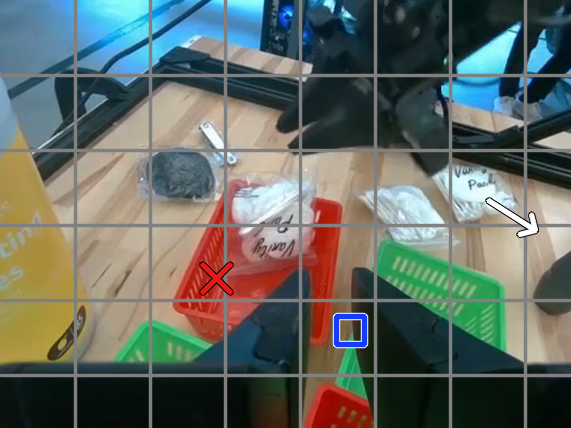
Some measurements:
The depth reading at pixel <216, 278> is 0.352 m.
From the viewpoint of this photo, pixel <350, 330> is 0.346 m away.
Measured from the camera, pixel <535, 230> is 0.473 m away.
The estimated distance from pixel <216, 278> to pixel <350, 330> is 0.130 m.
